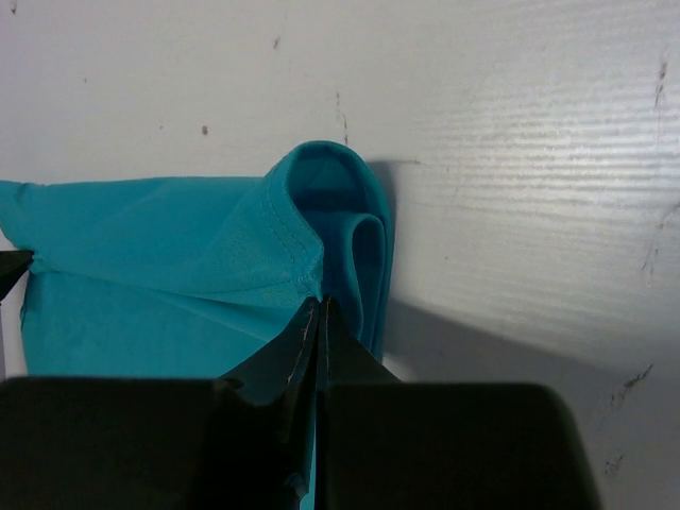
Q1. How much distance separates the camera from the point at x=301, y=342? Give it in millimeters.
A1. Its depth is about 99 millimeters.

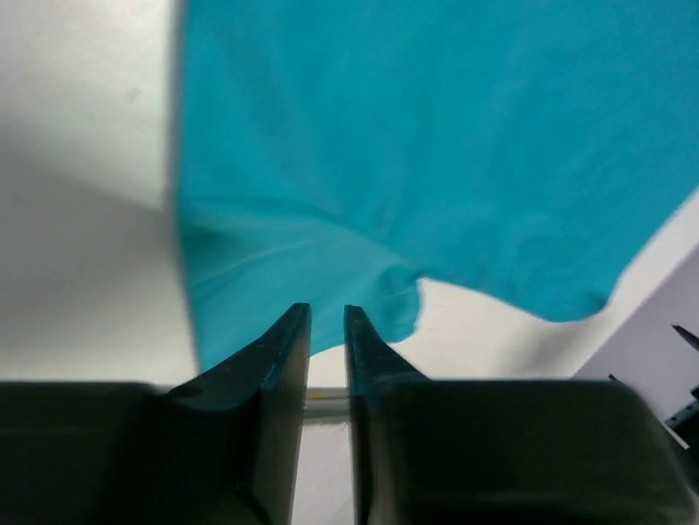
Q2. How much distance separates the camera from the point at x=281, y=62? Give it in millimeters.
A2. Its depth is about 158 millimeters.

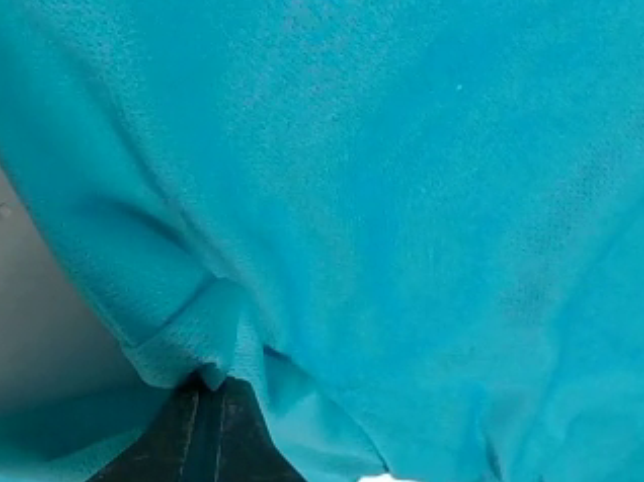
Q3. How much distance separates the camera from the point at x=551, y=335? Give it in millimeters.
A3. Its depth is about 259 millimeters.

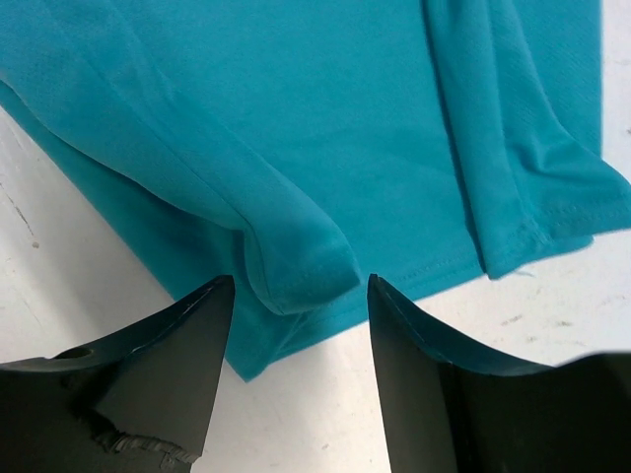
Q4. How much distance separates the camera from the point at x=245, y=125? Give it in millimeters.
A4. Its depth is about 166 millimeters.

